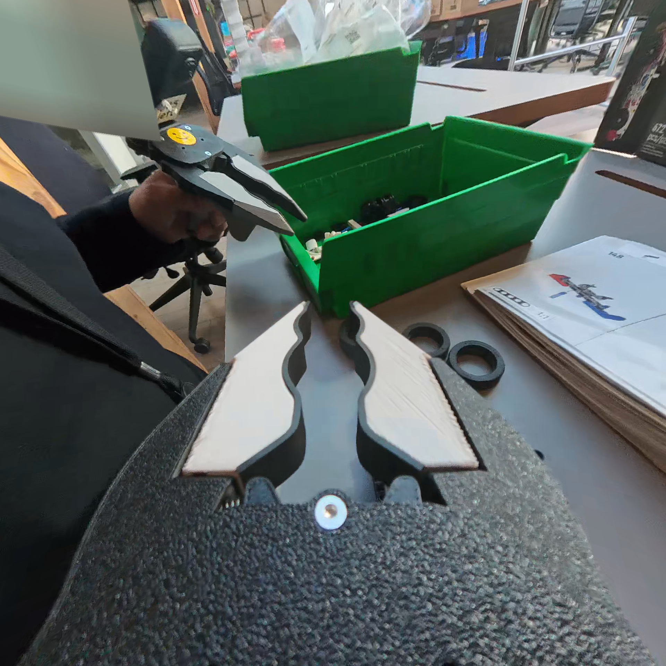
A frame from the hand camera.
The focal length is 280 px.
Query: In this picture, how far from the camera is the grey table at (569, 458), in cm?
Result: 18.6 cm.
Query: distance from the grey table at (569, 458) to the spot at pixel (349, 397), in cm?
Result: 15.5 cm.
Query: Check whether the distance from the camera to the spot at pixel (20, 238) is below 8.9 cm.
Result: Nope.
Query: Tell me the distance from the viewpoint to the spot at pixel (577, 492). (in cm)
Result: 17.3 cm.
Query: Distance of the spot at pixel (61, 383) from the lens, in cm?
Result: 16.4 cm.
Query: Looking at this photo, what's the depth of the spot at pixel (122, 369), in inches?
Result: 8.2 in.
